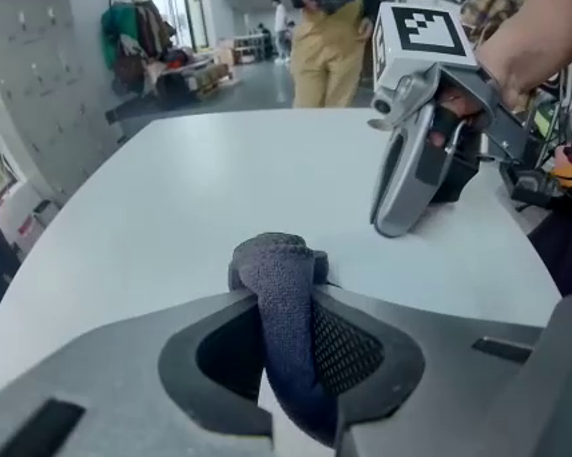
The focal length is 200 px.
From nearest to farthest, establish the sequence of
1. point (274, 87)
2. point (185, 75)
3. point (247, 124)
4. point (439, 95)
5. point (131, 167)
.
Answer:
1. point (439, 95)
2. point (131, 167)
3. point (247, 124)
4. point (185, 75)
5. point (274, 87)

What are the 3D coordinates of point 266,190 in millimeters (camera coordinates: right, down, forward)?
(-22, -44, 231)

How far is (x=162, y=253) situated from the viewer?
7.13 inches

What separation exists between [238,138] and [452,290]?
34.3cm

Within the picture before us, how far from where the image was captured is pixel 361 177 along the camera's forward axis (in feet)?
0.782

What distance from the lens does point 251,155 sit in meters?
0.277

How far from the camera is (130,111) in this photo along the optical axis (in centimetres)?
207.0

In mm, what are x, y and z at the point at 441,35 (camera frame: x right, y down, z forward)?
(123, -138, 86)

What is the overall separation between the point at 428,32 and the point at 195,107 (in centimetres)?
277.6

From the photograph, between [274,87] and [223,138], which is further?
[274,87]

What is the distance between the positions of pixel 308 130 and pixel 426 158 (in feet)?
0.793

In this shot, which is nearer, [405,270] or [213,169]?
[405,270]

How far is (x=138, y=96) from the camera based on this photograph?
2055mm

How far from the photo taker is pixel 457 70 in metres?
0.092

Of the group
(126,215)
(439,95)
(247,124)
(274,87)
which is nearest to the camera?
(439,95)

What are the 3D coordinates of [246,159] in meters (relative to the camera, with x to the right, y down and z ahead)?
(-0.056, -0.096, 0.271)

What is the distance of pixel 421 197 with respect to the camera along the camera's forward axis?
13.1cm

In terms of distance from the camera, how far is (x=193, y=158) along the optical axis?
0.279 m

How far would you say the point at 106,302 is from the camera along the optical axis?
0.147m

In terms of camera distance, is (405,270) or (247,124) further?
(247,124)

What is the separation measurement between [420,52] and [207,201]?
0.806 ft

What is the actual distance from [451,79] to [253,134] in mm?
290

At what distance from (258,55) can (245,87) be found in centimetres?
350.0
